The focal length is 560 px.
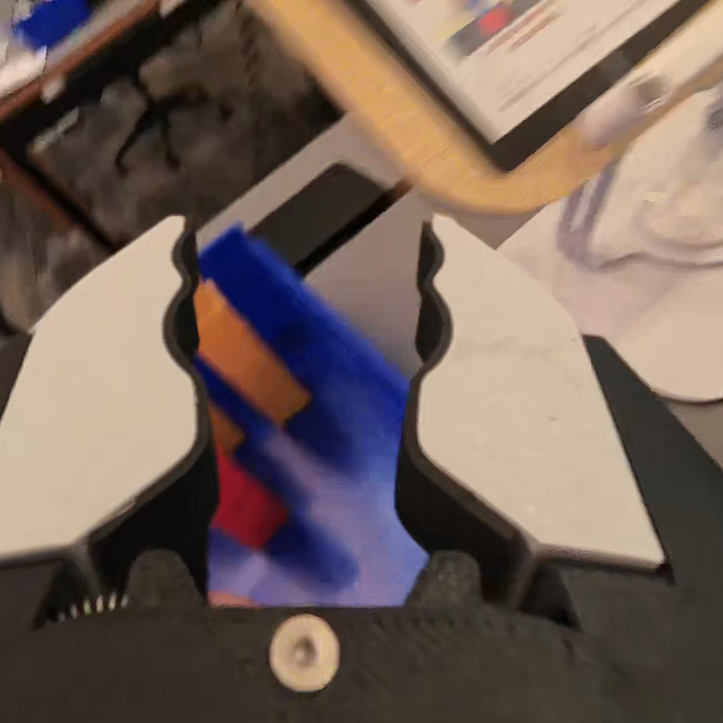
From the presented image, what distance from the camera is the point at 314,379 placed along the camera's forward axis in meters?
0.414

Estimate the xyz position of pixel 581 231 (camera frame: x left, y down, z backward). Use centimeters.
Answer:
(-12.8, -8.1, -33.5)

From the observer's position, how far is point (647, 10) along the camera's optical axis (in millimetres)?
208

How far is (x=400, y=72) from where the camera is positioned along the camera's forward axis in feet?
0.659

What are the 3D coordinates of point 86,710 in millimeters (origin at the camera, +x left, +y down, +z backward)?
(23, 28, -49)

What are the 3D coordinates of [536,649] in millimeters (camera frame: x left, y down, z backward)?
(-15, 24, -56)

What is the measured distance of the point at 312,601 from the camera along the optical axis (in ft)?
1.088

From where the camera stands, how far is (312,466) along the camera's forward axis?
37.5 cm

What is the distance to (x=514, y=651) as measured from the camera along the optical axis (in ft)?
0.184

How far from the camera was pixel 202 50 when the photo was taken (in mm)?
3313

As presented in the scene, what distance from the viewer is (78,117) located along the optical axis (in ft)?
11.410

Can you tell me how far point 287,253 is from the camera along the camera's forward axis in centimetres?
50.9
